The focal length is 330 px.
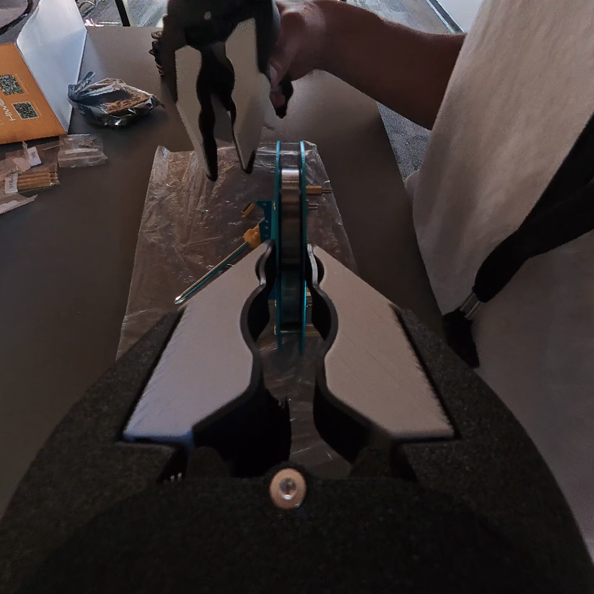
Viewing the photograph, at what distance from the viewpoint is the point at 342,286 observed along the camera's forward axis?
0.347 feet

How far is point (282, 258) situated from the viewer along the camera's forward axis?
132mm

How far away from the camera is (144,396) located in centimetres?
7.1

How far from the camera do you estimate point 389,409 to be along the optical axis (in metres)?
0.070

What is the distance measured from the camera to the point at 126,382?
74 mm

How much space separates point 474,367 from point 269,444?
0.138 m

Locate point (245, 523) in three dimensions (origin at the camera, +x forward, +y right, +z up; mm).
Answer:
(50, -7, -33)

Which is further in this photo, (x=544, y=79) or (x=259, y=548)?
(x=544, y=79)

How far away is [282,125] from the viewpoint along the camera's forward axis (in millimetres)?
370

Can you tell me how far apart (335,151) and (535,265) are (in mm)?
244

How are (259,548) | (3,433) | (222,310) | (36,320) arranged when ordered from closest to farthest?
(259,548), (222,310), (3,433), (36,320)

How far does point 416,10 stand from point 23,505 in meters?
3.969

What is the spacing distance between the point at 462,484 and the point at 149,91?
1.674 ft

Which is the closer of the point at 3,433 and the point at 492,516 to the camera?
the point at 492,516

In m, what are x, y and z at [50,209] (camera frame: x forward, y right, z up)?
(0.287, -0.221, 0.080)

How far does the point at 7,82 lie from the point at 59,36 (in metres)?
0.156

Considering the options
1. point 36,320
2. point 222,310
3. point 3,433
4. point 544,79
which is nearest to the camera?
point 222,310

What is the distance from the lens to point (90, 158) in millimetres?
323

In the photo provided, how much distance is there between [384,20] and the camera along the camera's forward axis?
0.297m

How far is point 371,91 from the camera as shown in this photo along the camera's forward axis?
13.21 inches

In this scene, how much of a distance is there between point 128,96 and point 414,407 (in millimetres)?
453

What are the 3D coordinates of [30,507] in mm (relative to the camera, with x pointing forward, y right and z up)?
(54, -43, -33)
